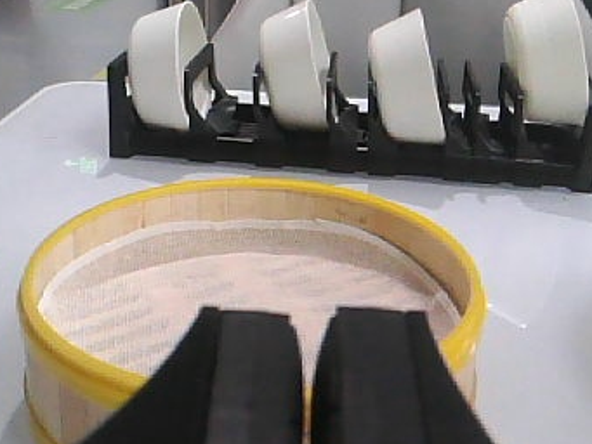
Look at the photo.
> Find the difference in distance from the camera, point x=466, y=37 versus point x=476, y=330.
around 65.1cm
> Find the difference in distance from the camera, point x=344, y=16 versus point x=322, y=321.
around 59.2cm
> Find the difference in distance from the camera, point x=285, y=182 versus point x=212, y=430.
around 43.4cm
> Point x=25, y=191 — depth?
around 65.4cm
